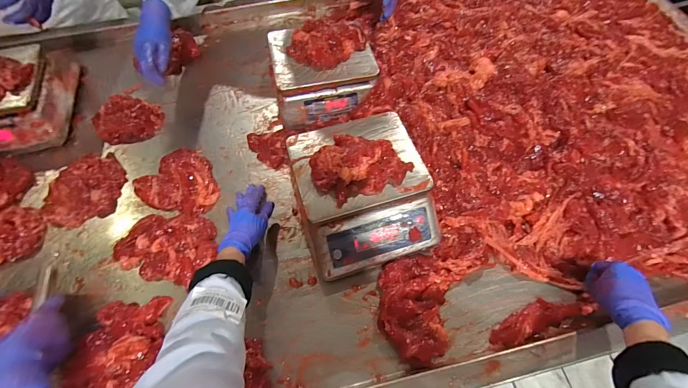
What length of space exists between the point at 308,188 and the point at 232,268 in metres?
0.178

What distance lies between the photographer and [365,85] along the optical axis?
0.697 meters

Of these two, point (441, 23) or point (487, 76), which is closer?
point (487, 76)

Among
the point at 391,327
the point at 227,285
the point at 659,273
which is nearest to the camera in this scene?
the point at 227,285

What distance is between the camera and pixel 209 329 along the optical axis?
33.8 centimetres

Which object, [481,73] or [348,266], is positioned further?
[481,73]

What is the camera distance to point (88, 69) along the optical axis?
849mm

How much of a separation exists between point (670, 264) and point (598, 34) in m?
0.518

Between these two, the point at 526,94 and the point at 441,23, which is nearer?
the point at 526,94

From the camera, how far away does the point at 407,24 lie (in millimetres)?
831

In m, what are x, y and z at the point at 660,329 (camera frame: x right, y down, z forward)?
(0.383, 0.164, 0.387)

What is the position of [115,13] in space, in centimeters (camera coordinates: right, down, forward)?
(-69.0, -54.2, 96.4)

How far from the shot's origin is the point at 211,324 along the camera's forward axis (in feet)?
1.131

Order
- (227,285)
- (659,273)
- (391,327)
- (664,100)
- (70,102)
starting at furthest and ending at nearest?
(70,102) → (664,100) → (659,273) → (391,327) → (227,285)

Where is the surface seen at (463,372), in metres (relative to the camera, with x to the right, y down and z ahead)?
(0.173, 0.258, 0.462)

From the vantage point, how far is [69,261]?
1.966 feet

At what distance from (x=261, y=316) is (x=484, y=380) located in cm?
35.8

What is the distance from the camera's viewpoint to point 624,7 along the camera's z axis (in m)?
0.829

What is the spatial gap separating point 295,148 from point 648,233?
657 mm

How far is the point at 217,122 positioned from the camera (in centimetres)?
76.6

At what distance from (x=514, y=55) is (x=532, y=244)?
430mm

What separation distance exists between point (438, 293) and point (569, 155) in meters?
0.370

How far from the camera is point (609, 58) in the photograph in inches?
26.75
